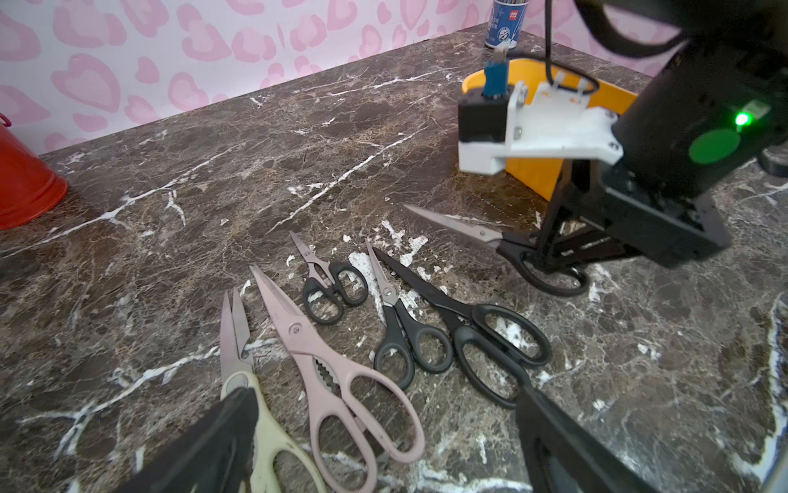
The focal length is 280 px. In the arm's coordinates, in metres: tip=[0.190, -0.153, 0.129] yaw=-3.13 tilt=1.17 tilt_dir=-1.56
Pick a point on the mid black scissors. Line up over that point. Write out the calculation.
Mid black scissors: at (474, 332)
Going straight down, the gripper lands at: (384, 444)
Error right in the picture ≈ 0.073 m
Error up in the picture ≈ 0.071 m
Picture right, in the arm's axes = (cos(yaw), sin(yaw)) = (cos(-3.13), sin(-3.13)) = (-1.000, -0.012)
Picture up, in the arm's axes = (-sin(yaw), cos(yaw)) = (0.012, -1.000)
Move = error right × picture right + error up × picture up = 0.073 × (-1.000, -0.012) + 0.071 × (0.012, -1.000) = (-0.072, -0.072) m
Goal = tip + move = (0.190, -0.153) + (-0.072, -0.072) = (0.118, -0.225) m
Length of the move = √((-0.072)² + (-0.072)²) = 0.102 m
Lined up before the move (within 0.02 m)? 0.102 ≥ 0.02, so no
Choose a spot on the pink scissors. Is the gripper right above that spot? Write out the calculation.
Pink scissors: at (308, 348)
Going straight down, the gripper lands at: (384, 444)
Error right in the picture ≈ -0.061 m
Error up in the picture ≈ 0.061 m
Picture right, in the arm's axes = (cos(yaw), sin(yaw)) = (cos(-3.13), sin(-3.13)) = (-1.000, -0.012)
Picture up, in the arm's axes = (-sin(yaw), cos(yaw)) = (0.012, -1.000)
Move = error right × picture right + error up × picture up = -0.061 × (-1.000, -0.012) + 0.061 × (0.012, -1.000) = (0.062, -0.060) m
Goal = tip + move = (0.190, -0.153) + (0.062, -0.060) = (0.252, -0.213) m
Length of the move = √(0.062² + (-0.060)²) = 0.086 m
Lined up (within 0.02 m)? 0.086 ≥ 0.02, so no
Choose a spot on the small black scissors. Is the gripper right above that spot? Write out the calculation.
Small black scissors: at (400, 322)
Going straight down, the gripper lands at: (384, 444)
Error right in the picture ≈ 0.014 m
Error up in the picture ≈ 0.083 m
Picture right, in the arm's axes = (cos(yaw), sin(yaw)) = (cos(-3.13), sin(-3.13)) = (-1.000, -0.012)
Picture up, in the arm's axes = (-sin(yaw), cos(yaw)) = (0.012, -1.000)
Move = error right × picture right + error up × picture up = 0.014 × (-1.000, -0.012) + 0.083 × (0.012, -1.000) = (-0.013, -0.083) m
Goal = tip + move = (0.190, -0.153) + (-0.013, -0.083) = (0.177, -0.236) m
Length of the move = √((-0.013)² + (-0.083)²) = 0.084 m
Lined up (within 0.02 m)? 0.084 ≥ 0.02, so no
